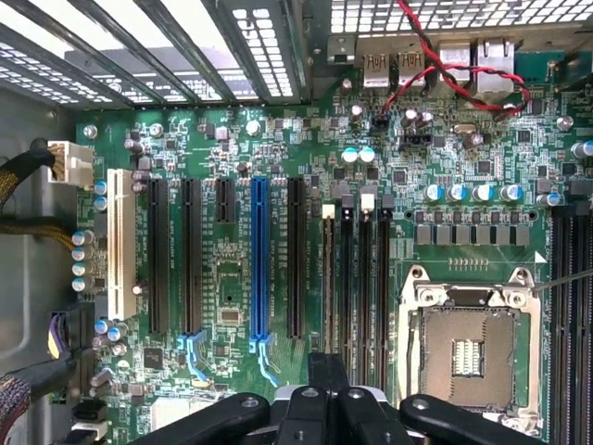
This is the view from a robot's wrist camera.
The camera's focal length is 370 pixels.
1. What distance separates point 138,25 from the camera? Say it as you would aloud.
Thirteen centimetres.
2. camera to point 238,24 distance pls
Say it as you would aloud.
Twelve centimetres.
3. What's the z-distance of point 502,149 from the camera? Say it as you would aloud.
Twenty centimetres.
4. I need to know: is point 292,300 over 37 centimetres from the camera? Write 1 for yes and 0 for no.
0
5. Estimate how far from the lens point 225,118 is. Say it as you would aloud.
Twenty-one centimetres.
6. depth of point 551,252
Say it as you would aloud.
Twenty centimetres.
